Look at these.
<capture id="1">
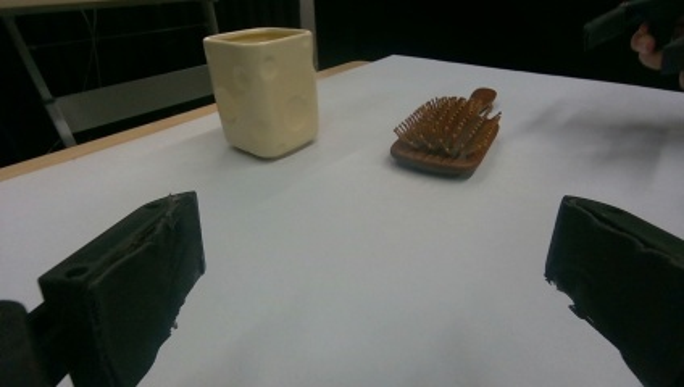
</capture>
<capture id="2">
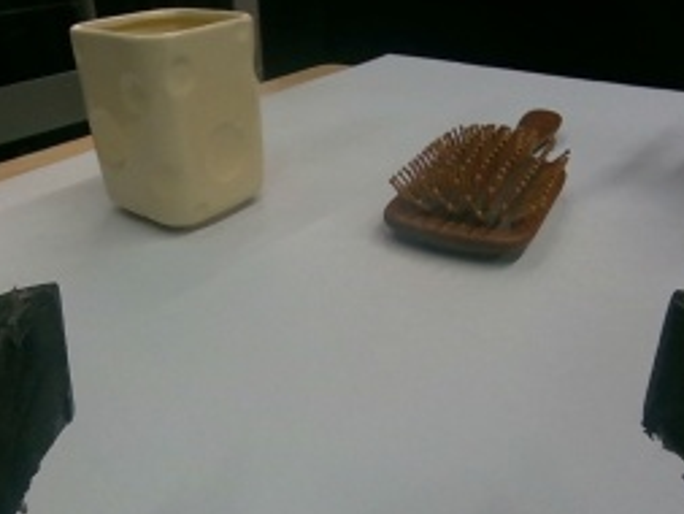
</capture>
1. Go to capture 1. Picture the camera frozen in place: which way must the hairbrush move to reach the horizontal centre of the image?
left
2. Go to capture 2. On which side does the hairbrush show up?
right
